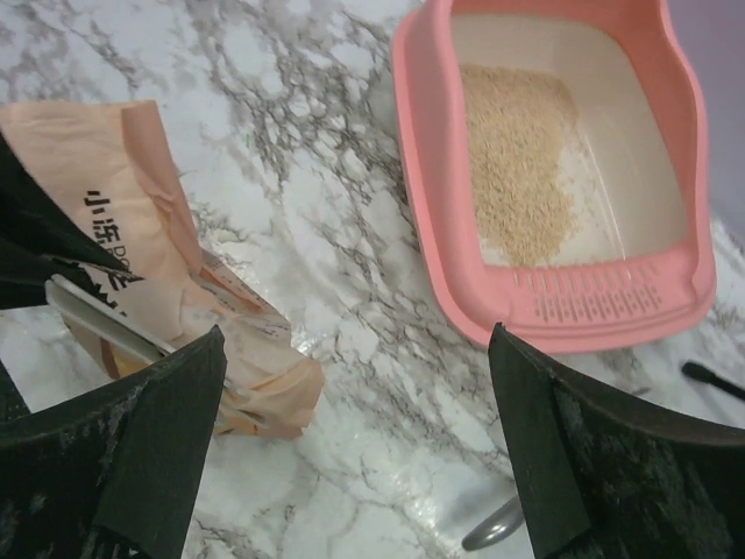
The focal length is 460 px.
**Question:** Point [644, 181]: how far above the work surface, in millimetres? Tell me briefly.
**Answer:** It's 51 mm up.

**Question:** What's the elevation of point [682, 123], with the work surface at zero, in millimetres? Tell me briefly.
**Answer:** It's 117 mm up.

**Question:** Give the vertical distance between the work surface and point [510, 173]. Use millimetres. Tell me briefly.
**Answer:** Its height is 22 mm.

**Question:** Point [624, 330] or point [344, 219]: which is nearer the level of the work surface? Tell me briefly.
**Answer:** Point [344, 219] is lower.

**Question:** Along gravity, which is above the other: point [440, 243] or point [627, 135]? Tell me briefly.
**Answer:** It's point [440, 243].

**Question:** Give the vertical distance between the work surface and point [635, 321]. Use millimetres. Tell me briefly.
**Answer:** Its height is 90 mm.

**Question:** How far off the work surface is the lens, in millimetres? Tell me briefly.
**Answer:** The camera is at 426 mm.

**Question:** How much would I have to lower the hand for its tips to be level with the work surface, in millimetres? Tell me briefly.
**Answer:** I'd estimate 279 mm.

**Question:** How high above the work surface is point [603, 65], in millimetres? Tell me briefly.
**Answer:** Its height is 60 mm.

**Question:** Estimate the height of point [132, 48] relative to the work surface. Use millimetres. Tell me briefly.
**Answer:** Its height is 0 mm.

